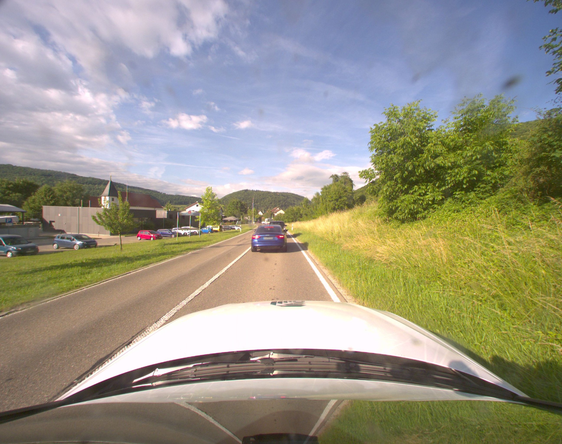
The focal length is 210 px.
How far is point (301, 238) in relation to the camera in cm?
1727

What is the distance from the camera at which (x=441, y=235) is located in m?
6.23

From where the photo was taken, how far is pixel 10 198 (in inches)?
2332

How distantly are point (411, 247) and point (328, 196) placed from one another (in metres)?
35.5

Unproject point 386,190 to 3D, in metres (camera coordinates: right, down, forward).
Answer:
(5.37, -1.57, 11.06)

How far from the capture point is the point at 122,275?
21.0 ft

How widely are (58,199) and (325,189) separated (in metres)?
67.1

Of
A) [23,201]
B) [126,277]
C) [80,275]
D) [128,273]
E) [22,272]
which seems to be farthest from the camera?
[23,201]

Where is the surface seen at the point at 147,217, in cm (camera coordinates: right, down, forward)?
(-3053, -79, 4663)

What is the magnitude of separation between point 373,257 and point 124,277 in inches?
292

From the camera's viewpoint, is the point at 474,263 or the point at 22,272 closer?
the point at 474,263

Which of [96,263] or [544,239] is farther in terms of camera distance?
[96,263]

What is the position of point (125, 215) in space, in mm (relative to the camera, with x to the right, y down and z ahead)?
(-11846, -357, 15603)

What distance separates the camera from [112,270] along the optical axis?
24.2ft

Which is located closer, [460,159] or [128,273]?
[128,273]

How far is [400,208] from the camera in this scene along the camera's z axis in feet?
34.0

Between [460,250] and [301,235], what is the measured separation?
14.4 meters

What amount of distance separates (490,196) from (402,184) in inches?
133

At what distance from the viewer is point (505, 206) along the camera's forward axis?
22.3 feet

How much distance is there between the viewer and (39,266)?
32.3 ft

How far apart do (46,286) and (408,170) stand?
15.1 m

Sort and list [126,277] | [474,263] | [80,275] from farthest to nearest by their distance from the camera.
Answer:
[80,275], [126,277], [474,263]

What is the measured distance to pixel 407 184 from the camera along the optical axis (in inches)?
463
